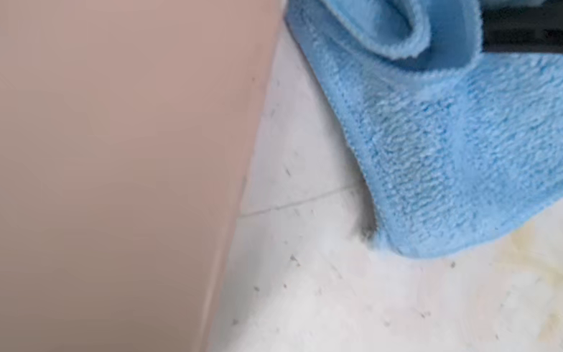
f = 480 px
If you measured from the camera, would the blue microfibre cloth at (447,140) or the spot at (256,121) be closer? The spot at (256,121).
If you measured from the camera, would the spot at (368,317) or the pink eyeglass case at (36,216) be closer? The pink eyeglass case at (36,216).
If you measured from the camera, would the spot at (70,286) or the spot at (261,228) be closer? The spot at (70,286).
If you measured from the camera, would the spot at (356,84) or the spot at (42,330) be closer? The spot at (42,330).
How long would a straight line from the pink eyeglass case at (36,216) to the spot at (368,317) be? Around 10.4 centimeters.
